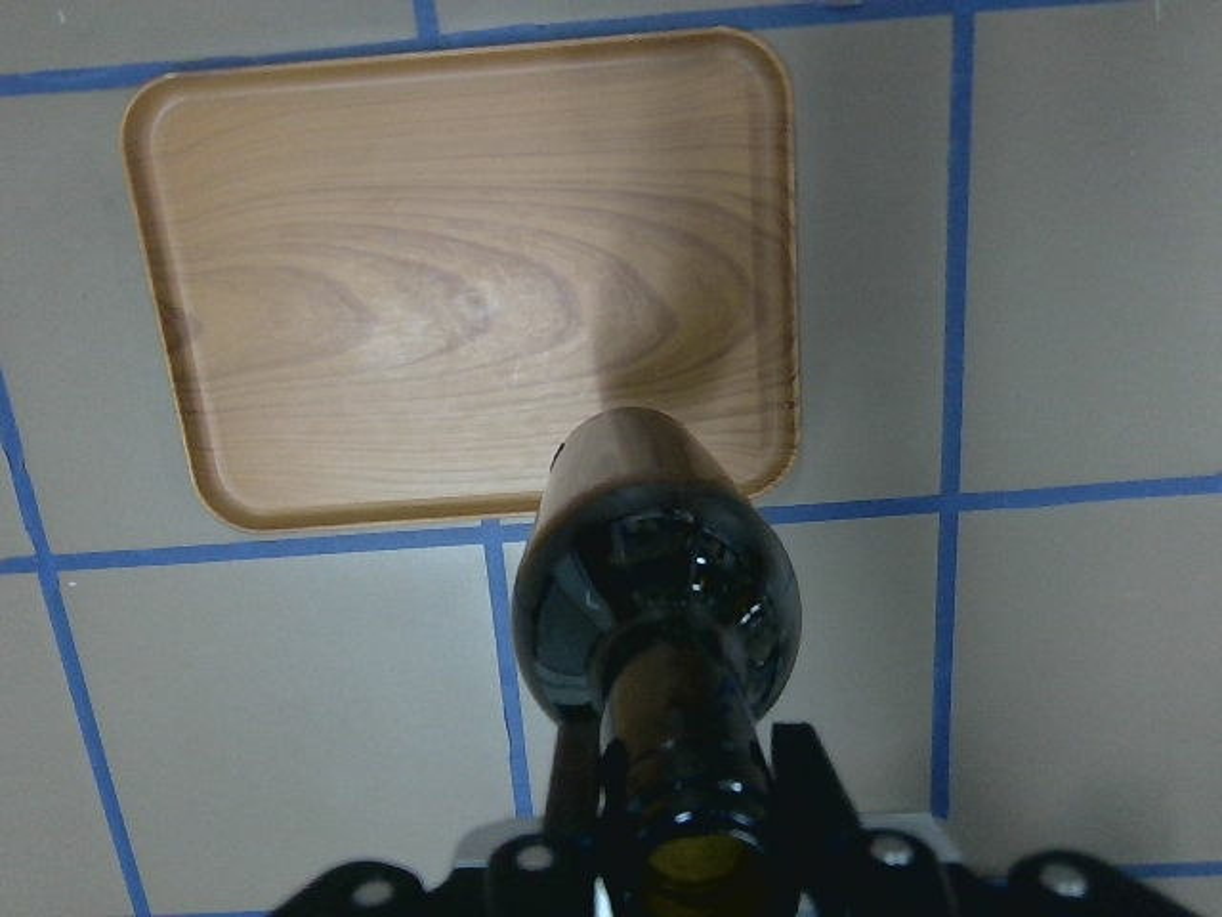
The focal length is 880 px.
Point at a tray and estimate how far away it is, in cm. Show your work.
Location: (426, 258)
Opposite edges: (157, 308), (793, 257)
Span in pixels = √((793 - 157)² + (308 - 257)²) = 638 px
Real span ≈ 31.0 cm
Distance = focal length · real span / span in pixels = 880 · 31.0 / 638 = 42.8 cm
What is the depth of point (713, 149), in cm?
41.0
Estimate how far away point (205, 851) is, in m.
0.52
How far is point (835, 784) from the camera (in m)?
0.14
